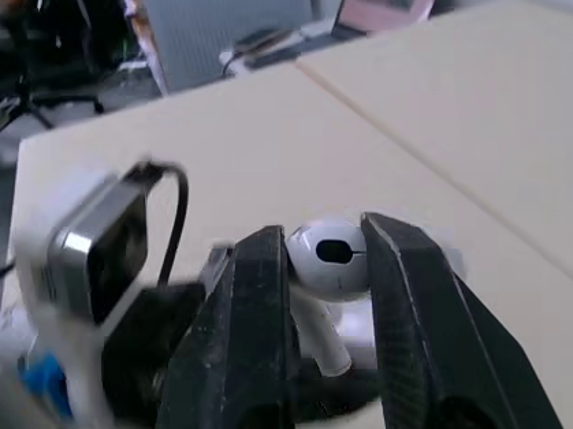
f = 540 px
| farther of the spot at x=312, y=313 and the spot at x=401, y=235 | The spot at x=312, y=313. |
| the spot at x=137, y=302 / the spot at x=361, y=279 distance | 14.6 cm. |
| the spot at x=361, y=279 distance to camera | 9.6 cm. |
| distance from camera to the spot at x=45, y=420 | 24.6 cm. |
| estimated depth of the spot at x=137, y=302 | 21.9 cm. |
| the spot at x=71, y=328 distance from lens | 19.1 cm. |
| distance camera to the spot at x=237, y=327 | 6.9 cm. |
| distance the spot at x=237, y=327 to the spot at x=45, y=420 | 22.1 cm. |
